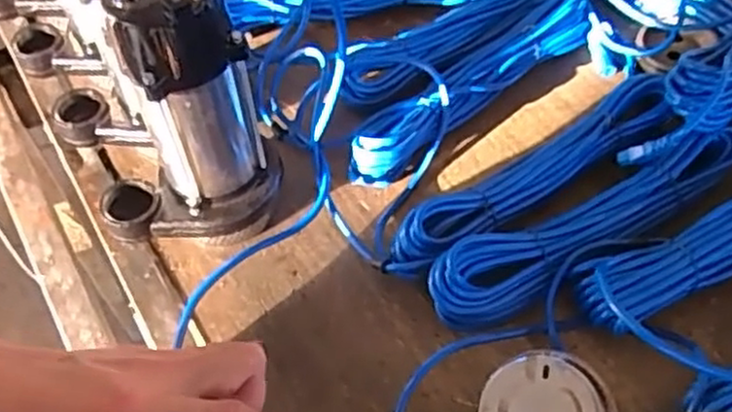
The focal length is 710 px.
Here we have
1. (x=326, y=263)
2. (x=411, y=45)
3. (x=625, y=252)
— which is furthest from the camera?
(x=411, y=45)

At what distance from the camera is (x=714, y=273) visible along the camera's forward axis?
2.087 ft

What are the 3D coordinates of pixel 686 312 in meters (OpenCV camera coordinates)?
(0.294, 0.099, 0.645)

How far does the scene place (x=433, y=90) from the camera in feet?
2.553

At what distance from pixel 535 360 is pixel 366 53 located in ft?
1.291

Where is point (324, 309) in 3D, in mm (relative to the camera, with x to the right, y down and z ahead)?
(-40, 100, 667)

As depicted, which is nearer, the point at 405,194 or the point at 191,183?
the point at 191,183

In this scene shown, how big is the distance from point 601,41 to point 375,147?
332 millimetres

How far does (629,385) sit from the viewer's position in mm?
608

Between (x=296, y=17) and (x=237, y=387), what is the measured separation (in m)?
0.666

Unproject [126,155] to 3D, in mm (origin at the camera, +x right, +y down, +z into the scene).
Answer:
(-263, -53, 782)

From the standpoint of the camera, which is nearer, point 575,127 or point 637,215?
point 637,215

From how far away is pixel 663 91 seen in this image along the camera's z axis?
731 millimetres

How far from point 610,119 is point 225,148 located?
39.7cm

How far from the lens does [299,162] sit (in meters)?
0.789

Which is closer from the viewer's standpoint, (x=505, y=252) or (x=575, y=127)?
(x=505, y=252)

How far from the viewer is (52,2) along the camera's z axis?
86.8 cm

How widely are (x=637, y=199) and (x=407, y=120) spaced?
0.242 metres

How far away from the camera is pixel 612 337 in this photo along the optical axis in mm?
624

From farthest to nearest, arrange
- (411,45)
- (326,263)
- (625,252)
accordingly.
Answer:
(411,45) → (326,263) → (625,252)

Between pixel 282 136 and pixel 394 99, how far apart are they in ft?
0.426

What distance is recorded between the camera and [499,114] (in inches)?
31.86

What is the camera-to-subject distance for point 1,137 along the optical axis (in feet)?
2.645
